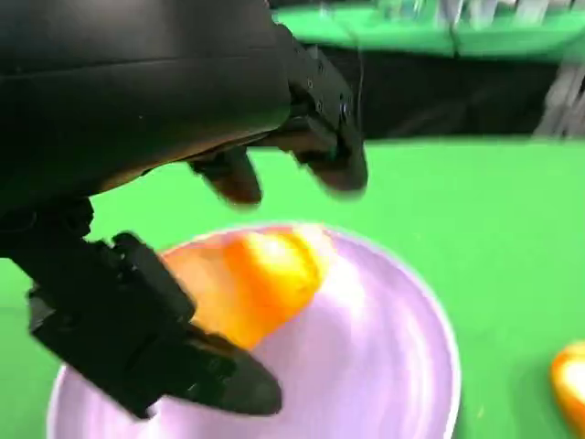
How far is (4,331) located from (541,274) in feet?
1.168

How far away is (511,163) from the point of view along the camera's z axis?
376mm

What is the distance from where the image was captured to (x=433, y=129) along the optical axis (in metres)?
0.685

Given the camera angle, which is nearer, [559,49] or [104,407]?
[104,407]

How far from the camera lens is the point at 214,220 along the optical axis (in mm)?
324

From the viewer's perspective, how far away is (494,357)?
0.635ft

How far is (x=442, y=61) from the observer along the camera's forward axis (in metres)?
0.651

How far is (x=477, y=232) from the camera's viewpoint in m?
0.283

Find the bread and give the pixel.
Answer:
[247, 284]

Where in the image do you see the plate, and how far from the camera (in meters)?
(402,366), 0.188 meters

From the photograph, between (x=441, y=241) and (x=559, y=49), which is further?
(x=559, y=49)

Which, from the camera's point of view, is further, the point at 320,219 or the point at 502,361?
the point at 320,219

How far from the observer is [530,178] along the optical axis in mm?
346

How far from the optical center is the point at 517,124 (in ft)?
2.213

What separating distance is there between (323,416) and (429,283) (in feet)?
0.379

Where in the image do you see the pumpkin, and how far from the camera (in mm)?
(570, 385), 160 mm

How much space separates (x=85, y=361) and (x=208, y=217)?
0.831ft

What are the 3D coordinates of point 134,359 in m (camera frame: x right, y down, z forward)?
(-0.039, 0.033, 0.085)

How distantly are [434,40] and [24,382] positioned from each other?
28.61 inches

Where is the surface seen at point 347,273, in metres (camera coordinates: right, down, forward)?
(0.034, 0.035, 0.245)
